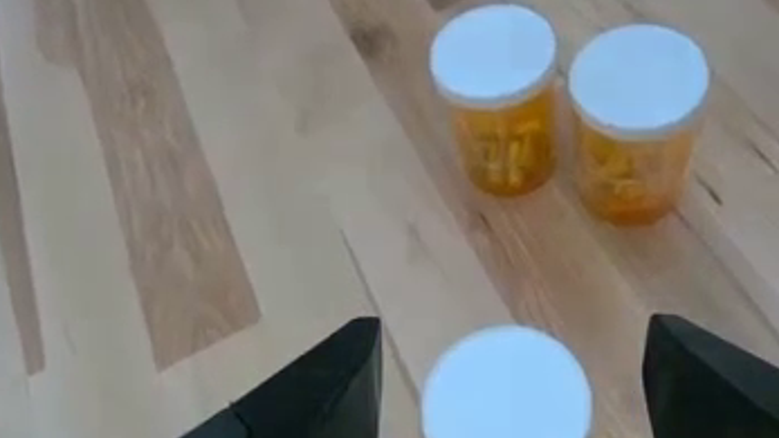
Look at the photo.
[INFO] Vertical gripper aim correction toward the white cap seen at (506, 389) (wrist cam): down
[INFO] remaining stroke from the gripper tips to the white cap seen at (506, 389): 0.072 m
